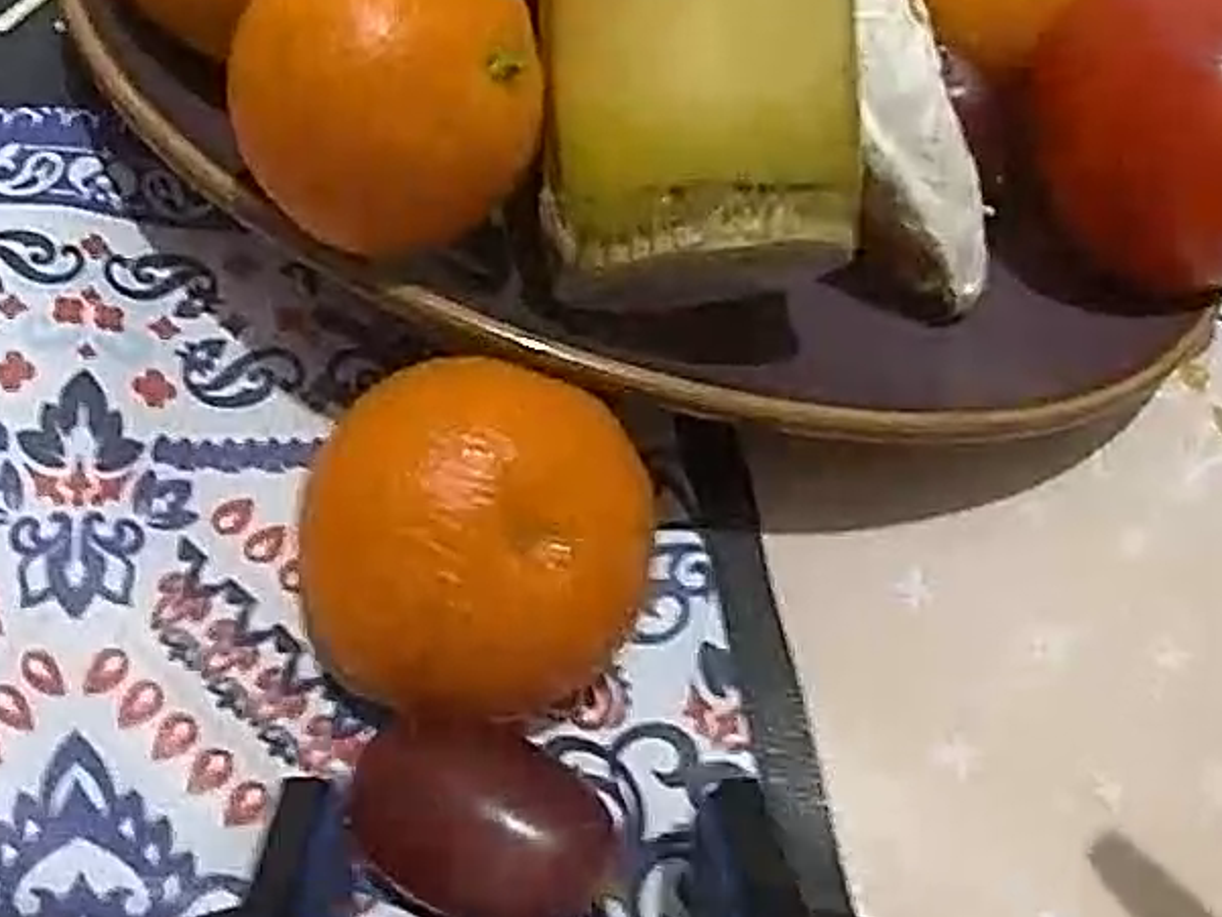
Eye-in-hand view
Toward the red tomato at [1188, 92]: must the large orange at [476, 505] shift left or right in the frame?
Answer:
Right
vertically in the picture, does the red tomato at [1188, 92] go down or up to reach the large orange at [476, 505]?
Answer:
Down
Looking at the gripper camera image, is the large orange at [476, 505] wider than 2.7 inches? Answer yes or no.
Answer:
No
